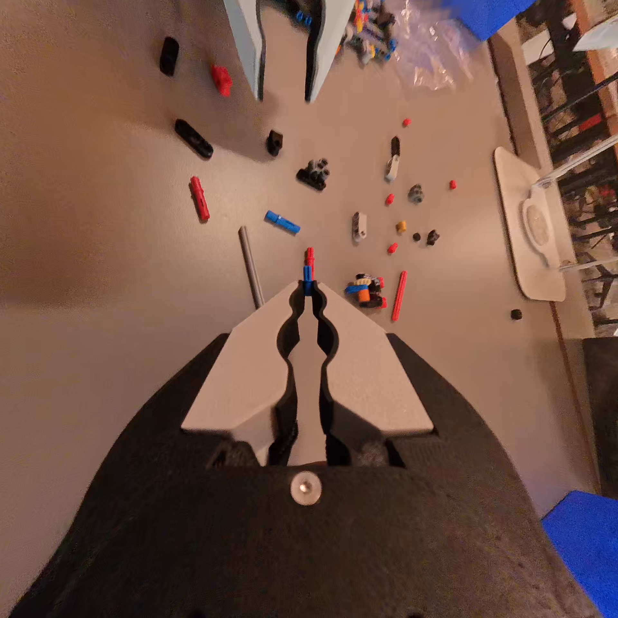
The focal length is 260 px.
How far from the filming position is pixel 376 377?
0.078 m

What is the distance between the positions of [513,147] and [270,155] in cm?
46.6

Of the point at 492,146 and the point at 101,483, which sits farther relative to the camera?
the point at 492,146

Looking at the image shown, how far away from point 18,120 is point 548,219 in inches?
24.44

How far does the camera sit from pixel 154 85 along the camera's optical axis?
147mm

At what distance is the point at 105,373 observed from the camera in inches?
4.56

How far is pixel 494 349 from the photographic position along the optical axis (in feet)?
0.947

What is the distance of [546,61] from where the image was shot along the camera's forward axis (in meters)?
2.408

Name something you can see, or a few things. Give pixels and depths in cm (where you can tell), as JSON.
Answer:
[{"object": "blue pin", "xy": [308, 279]}, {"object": "plastic bag", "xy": [432, 56], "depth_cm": 31.7}, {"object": "blue bin", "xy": [484, 13], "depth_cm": 37.8}, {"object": "pale board", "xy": [528, 226], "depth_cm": 37.4}, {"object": "larger lego build", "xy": [371, 36], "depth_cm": 24.9}, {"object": "black connector", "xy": [274, 141], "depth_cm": 17.5}]

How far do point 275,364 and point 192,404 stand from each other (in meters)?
0.025

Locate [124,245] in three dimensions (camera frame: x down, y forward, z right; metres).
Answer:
(-0.031, 0.127, -0.091)

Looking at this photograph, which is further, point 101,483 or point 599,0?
point 599,0

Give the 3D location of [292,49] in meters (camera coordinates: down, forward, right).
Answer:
(-0.205, 0.205, -0.013)

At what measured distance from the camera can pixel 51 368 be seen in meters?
0.107

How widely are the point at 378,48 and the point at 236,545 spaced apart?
1.215ft

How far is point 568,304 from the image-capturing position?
1.412 ft

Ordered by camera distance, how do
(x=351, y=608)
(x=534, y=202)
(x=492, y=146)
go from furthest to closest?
1. (x=534, y=202)
2. (x=492, y=146)
3. (x=351, y=608)

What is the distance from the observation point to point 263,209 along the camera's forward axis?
0.170 m
